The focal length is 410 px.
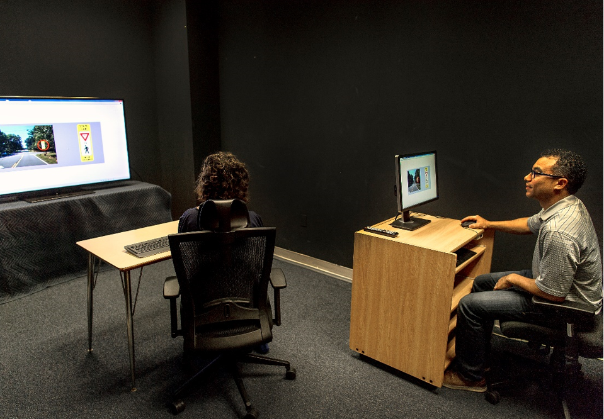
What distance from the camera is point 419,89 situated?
2.80 meters

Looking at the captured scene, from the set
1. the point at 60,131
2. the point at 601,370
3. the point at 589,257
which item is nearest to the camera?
the point at 589,257

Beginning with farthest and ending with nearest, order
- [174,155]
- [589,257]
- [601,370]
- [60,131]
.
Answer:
1. [174,155]
2. [60,131]
3. [601,370]
4. [589,257]

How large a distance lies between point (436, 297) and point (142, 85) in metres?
3.40

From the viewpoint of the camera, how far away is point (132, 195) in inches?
140

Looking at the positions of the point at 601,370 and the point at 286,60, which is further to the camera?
the point at 286,60

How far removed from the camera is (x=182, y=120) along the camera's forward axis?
3877mm

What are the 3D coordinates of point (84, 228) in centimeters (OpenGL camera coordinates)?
(-176, -16, -331)

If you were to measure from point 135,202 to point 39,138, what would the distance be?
0.86 metres

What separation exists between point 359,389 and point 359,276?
57 centimetres

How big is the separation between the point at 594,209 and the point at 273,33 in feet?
8.89

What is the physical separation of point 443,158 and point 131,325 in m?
2.17

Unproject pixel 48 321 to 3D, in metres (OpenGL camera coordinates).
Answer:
(-1.66, -0.74, -2.68)

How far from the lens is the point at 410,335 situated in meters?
2.12

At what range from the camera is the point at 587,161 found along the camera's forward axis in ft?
7.47

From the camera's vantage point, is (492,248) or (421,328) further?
(492,248)

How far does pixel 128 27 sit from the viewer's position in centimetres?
378

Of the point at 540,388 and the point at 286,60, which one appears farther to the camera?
the point at 286,60

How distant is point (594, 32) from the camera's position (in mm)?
2152

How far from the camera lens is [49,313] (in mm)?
2781

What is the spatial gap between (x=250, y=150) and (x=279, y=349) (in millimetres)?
2059

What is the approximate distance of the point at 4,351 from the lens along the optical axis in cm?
235

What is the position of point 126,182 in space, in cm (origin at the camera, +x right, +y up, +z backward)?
(-164, 25, -383)
